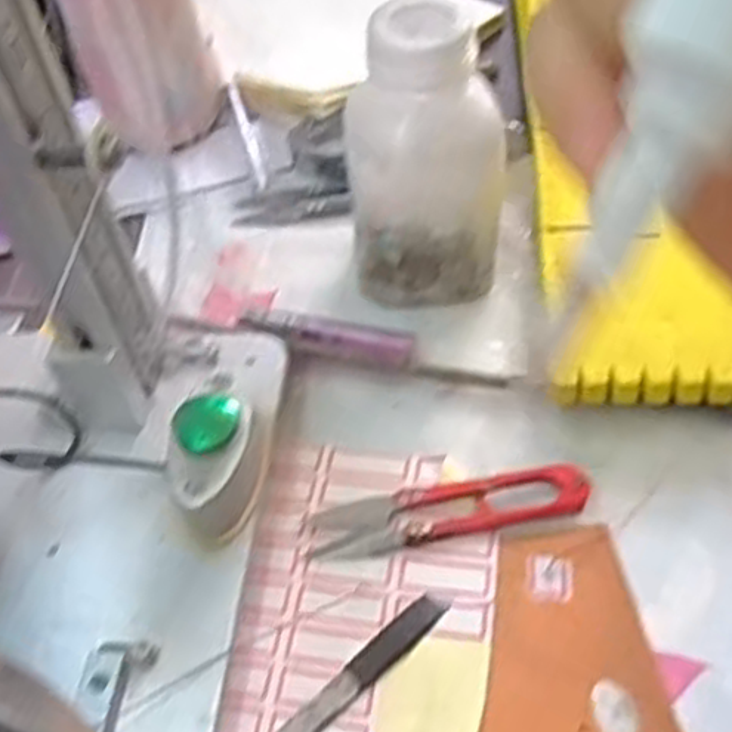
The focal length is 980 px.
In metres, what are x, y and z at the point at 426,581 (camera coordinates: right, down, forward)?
(0.021, 0.074, 0.343)

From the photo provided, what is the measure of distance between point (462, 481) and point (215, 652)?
10.9 cm

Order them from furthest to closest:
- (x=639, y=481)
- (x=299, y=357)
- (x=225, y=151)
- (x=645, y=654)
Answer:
(x=225, y=151)
(x=299, y=357)
(x=639, y=481)
(x=645, y=654)

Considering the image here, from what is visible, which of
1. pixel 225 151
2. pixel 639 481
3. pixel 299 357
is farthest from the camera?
pixel 225 151

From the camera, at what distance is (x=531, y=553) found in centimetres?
34.7

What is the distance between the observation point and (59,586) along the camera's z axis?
1.110 ft

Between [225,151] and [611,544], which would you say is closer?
[611,544]

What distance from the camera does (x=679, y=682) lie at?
0.319 meters

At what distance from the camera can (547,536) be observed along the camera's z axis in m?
0.351

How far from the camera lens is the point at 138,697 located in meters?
0.308

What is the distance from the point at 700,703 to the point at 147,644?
175 millimetres

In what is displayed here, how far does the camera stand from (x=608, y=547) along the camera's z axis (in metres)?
0.348

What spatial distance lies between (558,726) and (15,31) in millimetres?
264

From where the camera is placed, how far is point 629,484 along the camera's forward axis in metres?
0.361

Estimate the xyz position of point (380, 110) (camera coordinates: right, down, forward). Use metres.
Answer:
(0.005, -0.096, 0.365)

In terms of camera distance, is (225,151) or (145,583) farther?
(225,151)

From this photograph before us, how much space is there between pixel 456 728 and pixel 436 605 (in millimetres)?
41

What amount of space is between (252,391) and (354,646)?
10.6 cm

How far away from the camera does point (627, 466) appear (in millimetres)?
366

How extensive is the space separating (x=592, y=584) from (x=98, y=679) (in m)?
0.166

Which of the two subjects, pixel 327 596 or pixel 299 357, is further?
pixel 299 357

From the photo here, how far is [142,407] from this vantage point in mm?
381

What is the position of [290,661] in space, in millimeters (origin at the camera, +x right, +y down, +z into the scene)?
(-25, 98, 330)
